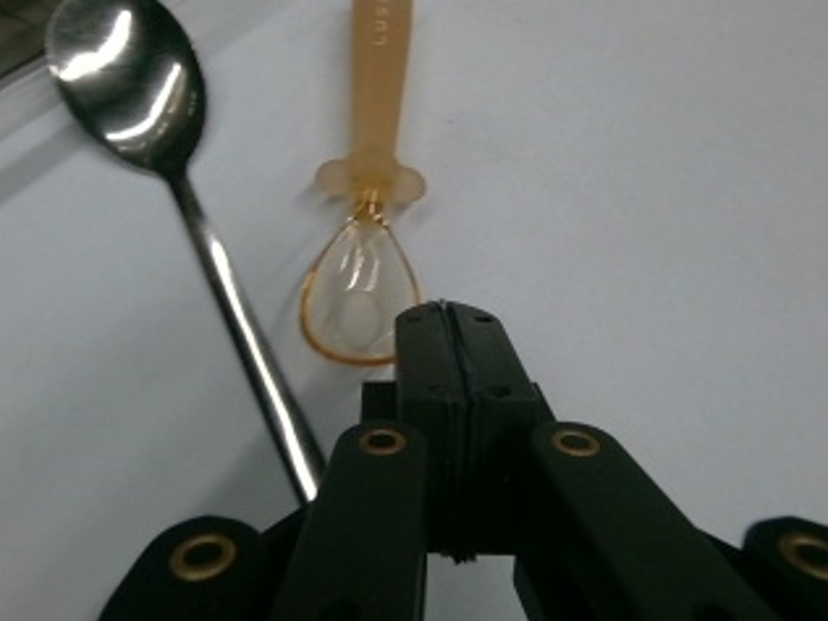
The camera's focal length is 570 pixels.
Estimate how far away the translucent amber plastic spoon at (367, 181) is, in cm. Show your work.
Physical size ≈ 2.7 cm
Edges: (318, 180), (423, 183)
Size in the image = √((423 − 318)² + (183 − 180)²) = 105 px
Depth = focal length × physical size ÷ size in the image = 570 × 2.7 ÷ 105 = 14.7 cm
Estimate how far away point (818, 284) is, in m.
0.152
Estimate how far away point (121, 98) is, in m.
0.146
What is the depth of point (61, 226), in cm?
14.0
